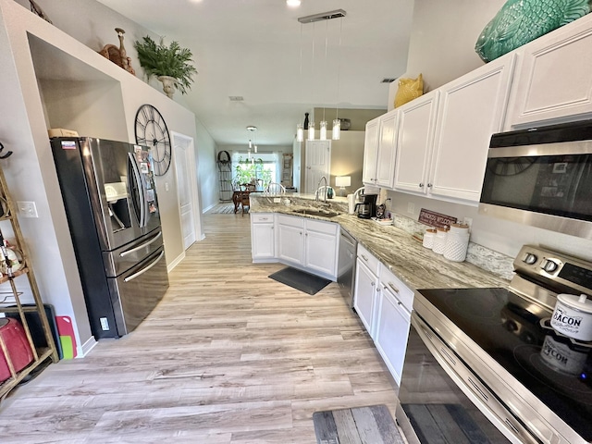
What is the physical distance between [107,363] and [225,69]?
202 inches

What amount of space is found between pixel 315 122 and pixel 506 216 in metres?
6.71

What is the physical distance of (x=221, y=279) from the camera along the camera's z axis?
329 cm

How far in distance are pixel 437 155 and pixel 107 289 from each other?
111 inches

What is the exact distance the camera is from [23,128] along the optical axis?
5.10 ft

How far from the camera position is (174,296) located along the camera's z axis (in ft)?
9.36

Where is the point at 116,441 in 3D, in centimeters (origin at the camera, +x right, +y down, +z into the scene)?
(-103, 125, 136)

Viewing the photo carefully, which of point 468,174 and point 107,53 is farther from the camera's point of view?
point 107,53

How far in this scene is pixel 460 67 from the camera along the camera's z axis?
5.88ft

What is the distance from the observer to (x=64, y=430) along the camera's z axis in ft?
4.63

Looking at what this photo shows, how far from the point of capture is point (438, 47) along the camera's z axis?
2002 mm

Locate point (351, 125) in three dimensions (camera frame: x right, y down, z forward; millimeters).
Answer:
(1621, -2848, 7020)

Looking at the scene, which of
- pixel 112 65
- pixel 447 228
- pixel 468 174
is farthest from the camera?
pixel 112 65

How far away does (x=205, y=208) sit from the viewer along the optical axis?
27.9 ft

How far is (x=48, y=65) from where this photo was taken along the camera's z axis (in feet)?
6.67

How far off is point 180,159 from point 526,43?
444 centimetres

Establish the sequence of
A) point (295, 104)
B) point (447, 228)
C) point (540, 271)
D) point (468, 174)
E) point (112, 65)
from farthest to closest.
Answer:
point (295, 104)
point (112, 65)
point (447, 228)
point (468, 174)
point (540, 271)

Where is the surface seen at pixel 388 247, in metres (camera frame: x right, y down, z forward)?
(0.78, 0.21, 2.00)

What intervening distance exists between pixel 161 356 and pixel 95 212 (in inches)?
50.3

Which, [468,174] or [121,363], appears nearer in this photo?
[468,174]

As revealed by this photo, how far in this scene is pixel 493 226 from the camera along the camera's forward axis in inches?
61.0

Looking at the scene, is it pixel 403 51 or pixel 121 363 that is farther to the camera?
pixel 403 51

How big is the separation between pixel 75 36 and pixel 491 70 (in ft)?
11.4
